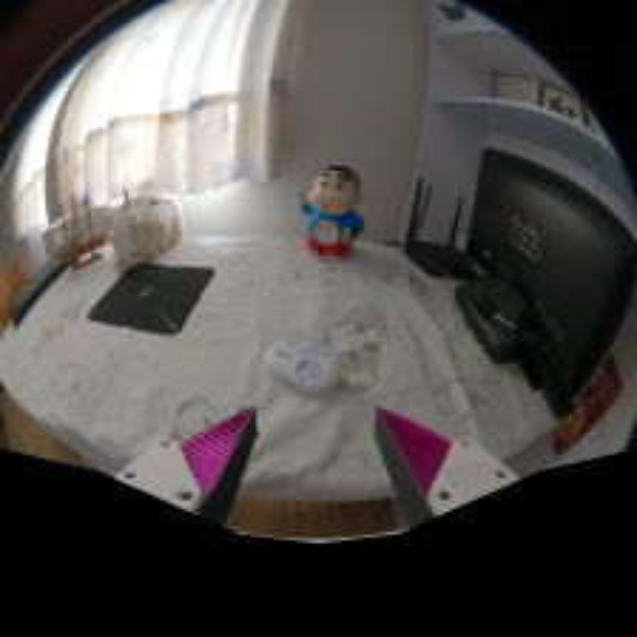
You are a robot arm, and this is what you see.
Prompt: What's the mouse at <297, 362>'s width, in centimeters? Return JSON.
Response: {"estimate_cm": 5.8}

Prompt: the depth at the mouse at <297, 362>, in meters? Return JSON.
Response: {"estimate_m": 0.319}

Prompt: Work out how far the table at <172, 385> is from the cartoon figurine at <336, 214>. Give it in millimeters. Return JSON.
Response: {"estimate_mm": 456}

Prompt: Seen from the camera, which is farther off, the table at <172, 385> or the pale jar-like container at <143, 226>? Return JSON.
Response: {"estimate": "pale jar-like container"}

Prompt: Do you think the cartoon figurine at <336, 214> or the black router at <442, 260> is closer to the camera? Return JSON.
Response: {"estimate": "cartoon figurine"}

